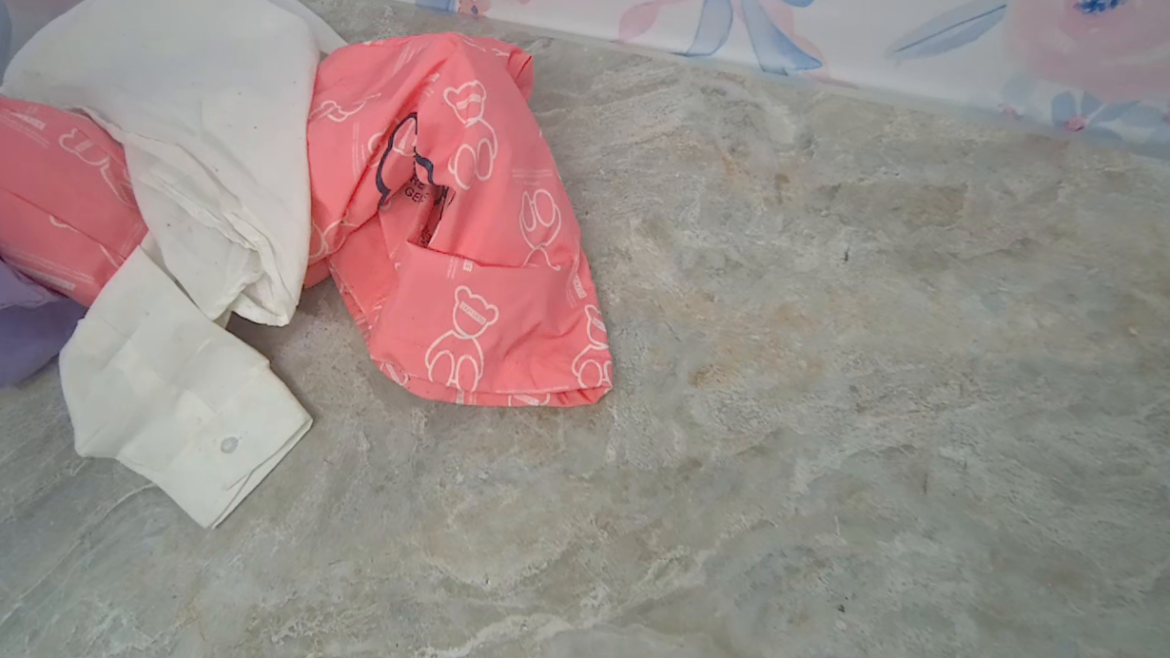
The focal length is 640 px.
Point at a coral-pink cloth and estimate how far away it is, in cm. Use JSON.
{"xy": [449, 251], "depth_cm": 41.9}
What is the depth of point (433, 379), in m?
0.430
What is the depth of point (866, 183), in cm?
49.9
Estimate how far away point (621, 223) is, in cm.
50.9
